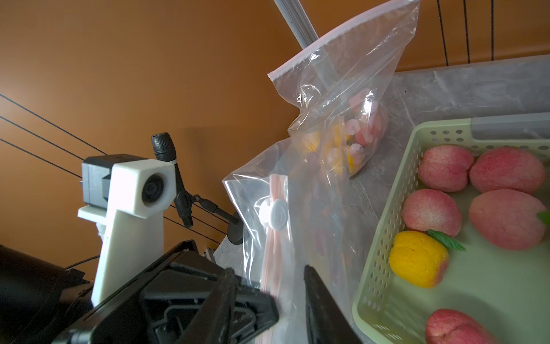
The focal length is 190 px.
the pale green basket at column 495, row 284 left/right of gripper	right
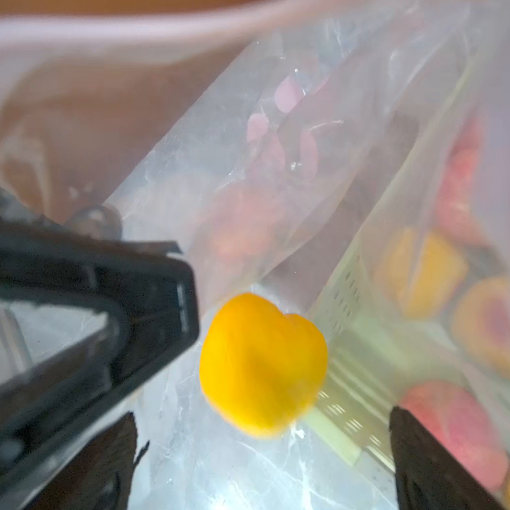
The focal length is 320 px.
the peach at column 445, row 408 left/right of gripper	right
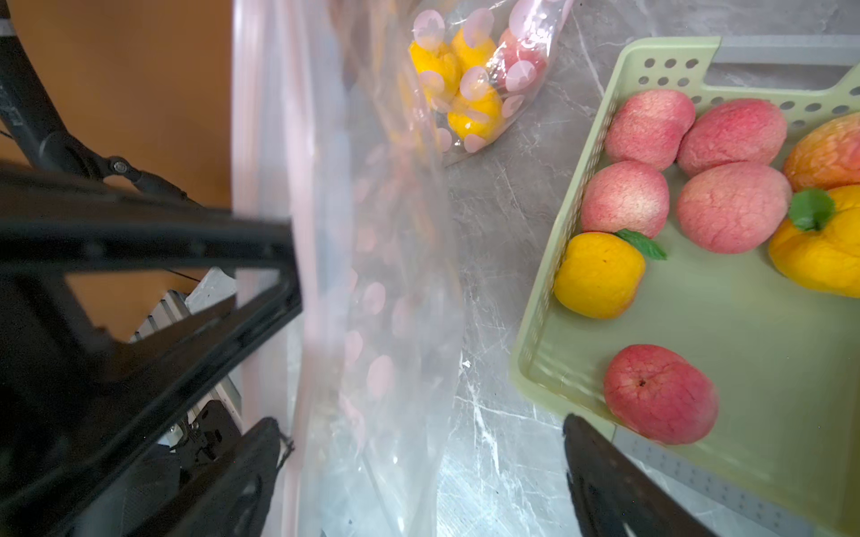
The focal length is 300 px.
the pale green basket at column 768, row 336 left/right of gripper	right
